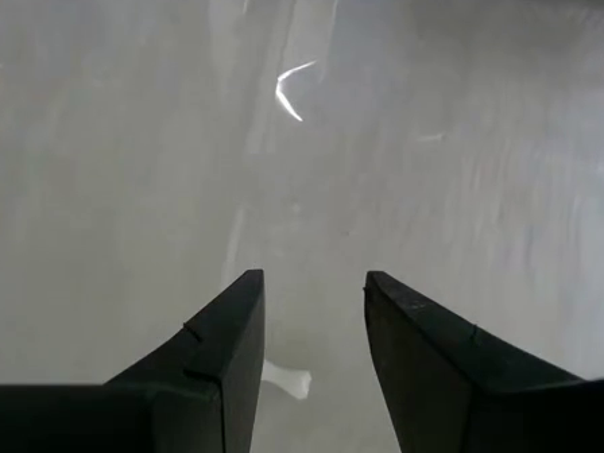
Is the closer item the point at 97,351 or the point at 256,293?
the point at 256,293

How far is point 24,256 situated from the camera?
16.1 cm

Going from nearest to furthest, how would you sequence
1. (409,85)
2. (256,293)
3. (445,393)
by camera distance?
(445,393) → (256,293) → (409,85)

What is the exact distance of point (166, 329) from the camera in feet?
0.515

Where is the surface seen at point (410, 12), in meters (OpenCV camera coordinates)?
(0.053, -0.104, 0.214)

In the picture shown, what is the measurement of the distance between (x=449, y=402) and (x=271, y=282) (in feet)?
0.340

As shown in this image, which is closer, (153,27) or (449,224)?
(449,224)

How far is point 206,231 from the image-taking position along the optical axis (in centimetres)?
17.0

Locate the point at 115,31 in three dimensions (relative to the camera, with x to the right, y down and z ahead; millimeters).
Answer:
(-86, -90, 198)

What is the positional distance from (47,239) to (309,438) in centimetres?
12.1

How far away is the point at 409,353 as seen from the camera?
8.1 centimetres

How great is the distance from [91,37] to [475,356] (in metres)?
0.207

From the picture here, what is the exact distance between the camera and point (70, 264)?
0.162m

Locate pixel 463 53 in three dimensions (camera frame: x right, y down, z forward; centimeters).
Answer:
(7.6, -8.2, 20.9)

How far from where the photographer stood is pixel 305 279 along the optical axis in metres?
0.167

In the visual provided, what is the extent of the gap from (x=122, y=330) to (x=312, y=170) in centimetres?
9.5

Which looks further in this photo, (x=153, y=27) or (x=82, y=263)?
(x=153, y=27)

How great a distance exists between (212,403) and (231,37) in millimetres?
185

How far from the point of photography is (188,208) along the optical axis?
0.566 feet

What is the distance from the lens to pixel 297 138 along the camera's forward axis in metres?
0.187

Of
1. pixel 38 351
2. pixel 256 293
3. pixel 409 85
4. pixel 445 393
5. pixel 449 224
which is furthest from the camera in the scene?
pixel 409 85

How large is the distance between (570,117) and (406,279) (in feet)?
0.364

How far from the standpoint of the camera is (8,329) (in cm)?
15.2
